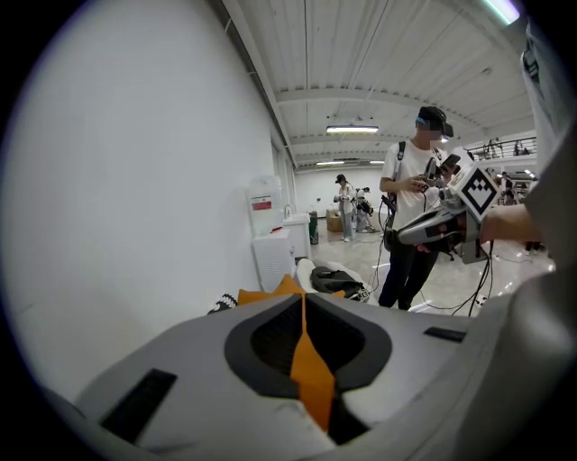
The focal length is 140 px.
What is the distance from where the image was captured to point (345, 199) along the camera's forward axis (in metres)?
2.911

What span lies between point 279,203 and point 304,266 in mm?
608

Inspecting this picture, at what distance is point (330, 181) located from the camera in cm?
436.1

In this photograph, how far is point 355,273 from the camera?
1.372 m

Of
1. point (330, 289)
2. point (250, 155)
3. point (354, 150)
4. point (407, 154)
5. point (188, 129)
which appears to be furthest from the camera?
point (354, 150)

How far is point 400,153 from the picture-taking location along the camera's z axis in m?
0.709

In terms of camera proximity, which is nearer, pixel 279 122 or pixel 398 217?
pixel 398 217

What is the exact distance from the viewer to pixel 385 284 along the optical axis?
36.60 inches

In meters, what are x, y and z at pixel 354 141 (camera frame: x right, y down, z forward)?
(1.617, -2.269, 3.180)

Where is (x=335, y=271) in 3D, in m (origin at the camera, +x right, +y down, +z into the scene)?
(0.398, 0.455, 1.259)

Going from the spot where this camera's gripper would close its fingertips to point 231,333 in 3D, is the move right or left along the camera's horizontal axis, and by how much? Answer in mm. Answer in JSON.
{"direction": "left", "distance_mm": 39}

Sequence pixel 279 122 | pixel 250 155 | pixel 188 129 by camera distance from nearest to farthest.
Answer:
pixel 188 129
pixel 250 155
pixel 279 122

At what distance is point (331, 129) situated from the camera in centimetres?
218.8

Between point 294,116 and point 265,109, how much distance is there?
2.138 feet

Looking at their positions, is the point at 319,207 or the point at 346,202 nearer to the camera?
the point at 346,202

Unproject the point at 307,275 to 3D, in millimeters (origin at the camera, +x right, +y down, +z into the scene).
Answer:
(107, 419, 1091)

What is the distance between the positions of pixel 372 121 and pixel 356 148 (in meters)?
1.445

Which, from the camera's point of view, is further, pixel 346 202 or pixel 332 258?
pixel 346 202

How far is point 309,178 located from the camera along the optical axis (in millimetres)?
4426

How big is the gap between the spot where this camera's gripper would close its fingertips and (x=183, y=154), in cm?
71.5

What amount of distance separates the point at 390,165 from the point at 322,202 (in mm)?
3758

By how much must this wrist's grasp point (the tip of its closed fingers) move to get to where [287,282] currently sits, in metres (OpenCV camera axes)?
(-0.041, 0.185, 0.429)

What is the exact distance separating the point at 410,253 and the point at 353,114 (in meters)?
2.757

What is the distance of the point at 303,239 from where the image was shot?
2.043 metres

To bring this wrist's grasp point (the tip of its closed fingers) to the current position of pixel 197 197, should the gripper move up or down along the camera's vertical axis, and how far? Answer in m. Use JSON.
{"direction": "up", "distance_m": 0.185}

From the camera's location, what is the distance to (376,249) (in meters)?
2.314

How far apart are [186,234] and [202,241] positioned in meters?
0.101
